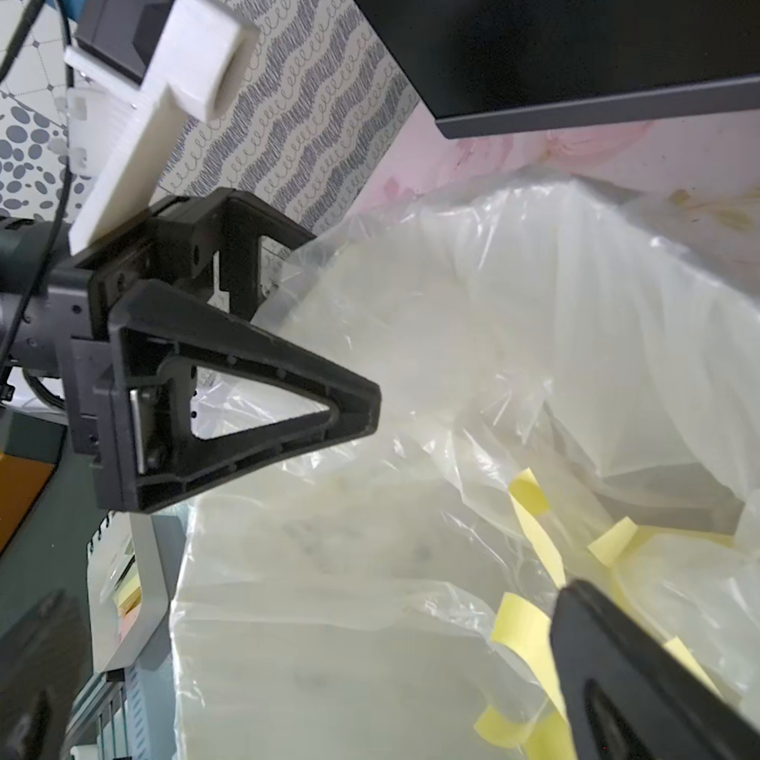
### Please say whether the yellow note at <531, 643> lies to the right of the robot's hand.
Yes.

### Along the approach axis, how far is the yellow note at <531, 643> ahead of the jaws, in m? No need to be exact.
~0.04 meters.

